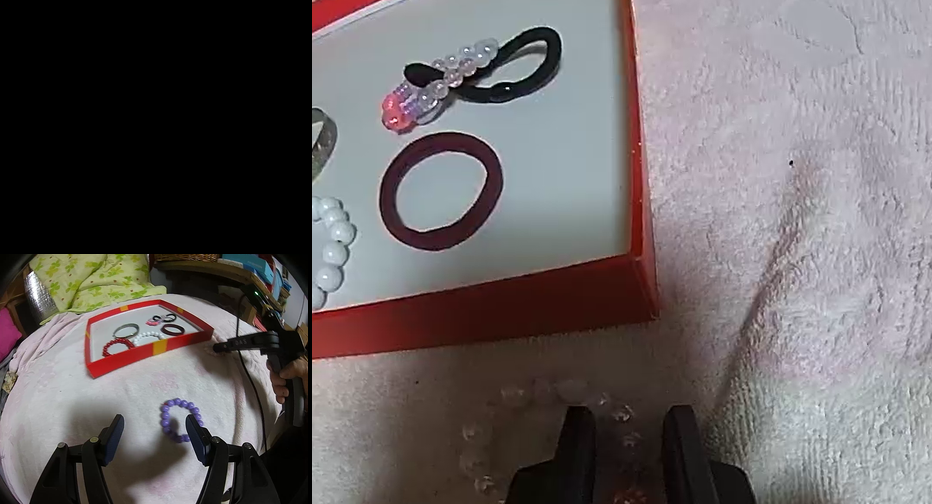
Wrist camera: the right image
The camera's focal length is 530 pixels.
> Which one's nearer, the spot at (562, 66) or the red tray at (476, 336)?
the red tray at (476, 336)
> From the red tray at (476, 336), how far is the spot at (930, 411)? Round it.
approx. 5 inches
> The spot at (930, 411): less than 2 inches from camera?
no
> what is distance of the spot at (764, 363) to the camera
Round it.
approx. 5 inches
